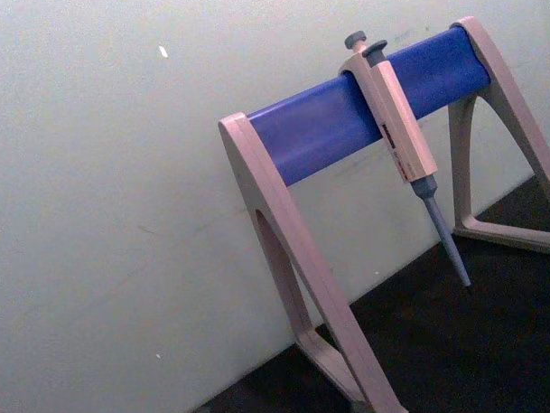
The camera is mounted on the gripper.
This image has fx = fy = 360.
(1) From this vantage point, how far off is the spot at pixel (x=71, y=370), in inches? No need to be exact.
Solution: 15 inches.
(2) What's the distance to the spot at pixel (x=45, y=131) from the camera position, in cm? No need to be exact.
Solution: I'd say 34 centimeters.
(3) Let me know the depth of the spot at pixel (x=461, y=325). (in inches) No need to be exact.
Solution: The spot at pixel (x=461, y=325) sits about 15 inches away.
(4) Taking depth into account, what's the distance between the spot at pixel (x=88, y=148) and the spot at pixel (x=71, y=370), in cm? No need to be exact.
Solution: Looks like 24 centimeters.
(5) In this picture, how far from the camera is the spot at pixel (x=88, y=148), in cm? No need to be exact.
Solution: The spot at pixel (x=88, y=148) sits about 36 centimeters away.
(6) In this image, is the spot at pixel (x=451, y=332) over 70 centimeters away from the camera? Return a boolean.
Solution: false
